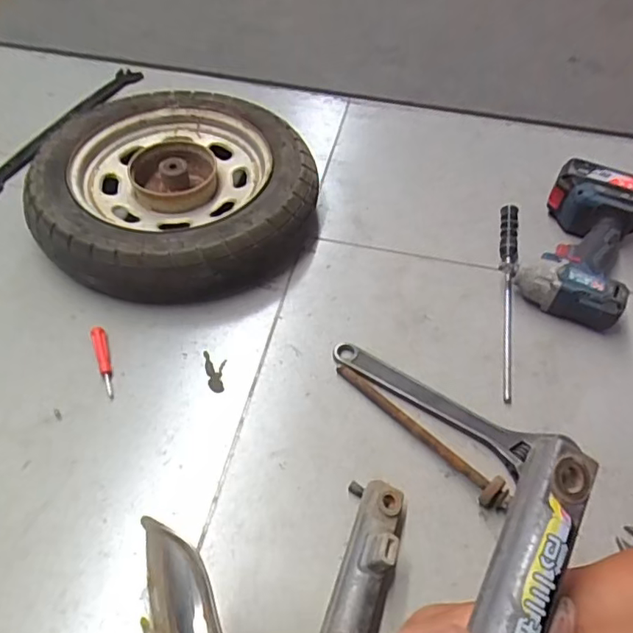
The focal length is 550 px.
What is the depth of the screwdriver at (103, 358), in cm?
63.5
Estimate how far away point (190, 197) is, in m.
0.737
